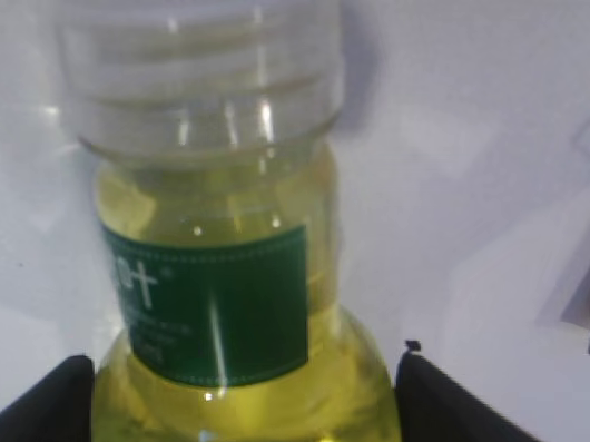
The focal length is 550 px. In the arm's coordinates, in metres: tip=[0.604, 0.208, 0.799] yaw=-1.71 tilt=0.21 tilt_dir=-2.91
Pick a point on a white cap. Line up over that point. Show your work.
White cap: at (170, 77)
Going straight down, the gripper lands at: (244, 393)
Offset right in the picture: about -0.014 m
Offset up in the picture: about 0.062 m
Picture right, in the arm's axes = (cos(yaw), sin(yaw)) = (cos(-1.71), sin(-1.71)) = (-0.139, -0.990)
Picture up, in the arm's axes = (-sin(yaw), cos(yaw)) = (0.990, -0.139)
Move = offset right * picture right + offset up * picture up = -0.014 * (-0.139, -0.990) + 0.062 * (0.990, -0.139) = (0.063, 0.005) m
Goal = tip + move = (0.604, 0.208) + (0.063, 0.005) = (0.667, 0.213) m
Length of the move = sqrt(0.063^2 + 0.005^2) = 0.063 m
Lined up to begin with (within 0.02 m)? 0.063 >= 0.02, so no
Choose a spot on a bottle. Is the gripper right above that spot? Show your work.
Bottle: at (245, 411)
Going straight down, the gripper lands at: (244, 393)
Offset right in the picture: about -0.003 m
Offset up in the picture: about 0.021 m (measured in the arm's xy plane; from this camera angle, the point appears below the landing spot)
Picture right, in the arm's axes = (cos(yaw), sin(yaw)) = (cos(-1.71), sin(-1.71)) = (-0.139, -0.990)
Picture up, in the arm's axes = (-sin(yaw), cos(yaw)) = (0.990, -0.139)
Move = offset right * picture right + offset up * picture up = -0.003 * (-0.139, -0.990) + 0.021 * (0.990, -0.139) = (0.021, 0.000) m
Goal = tip + move = (0.604, 0.208) + (0.021, 0.000) = (0.625, 0.208) m
Length of the move = sqrt(0.021^2 + 0.000^2) = 0.021 m
Lined up (within 0.02 m)? 0.021 >= 0.02, so no
